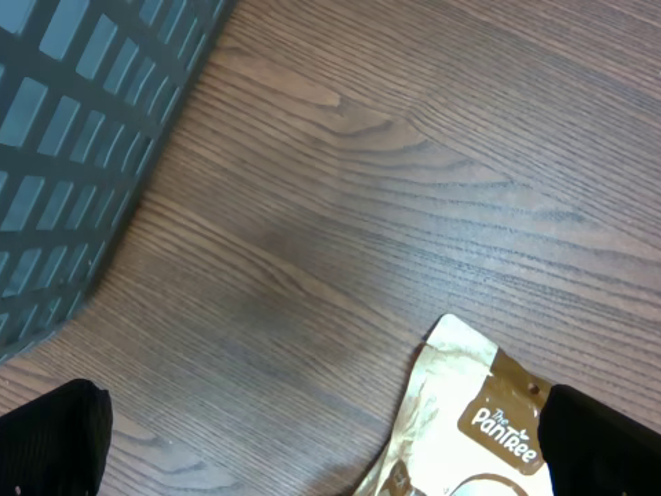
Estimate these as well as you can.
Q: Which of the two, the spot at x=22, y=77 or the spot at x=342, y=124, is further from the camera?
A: the spot at x=342, y=124
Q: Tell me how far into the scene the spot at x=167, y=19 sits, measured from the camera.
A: 0.238 meters
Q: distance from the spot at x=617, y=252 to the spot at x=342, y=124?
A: 0.209 meters
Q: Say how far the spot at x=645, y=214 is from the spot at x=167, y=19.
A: 0.326 meters
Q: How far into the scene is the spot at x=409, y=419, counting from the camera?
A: 0.311 meters
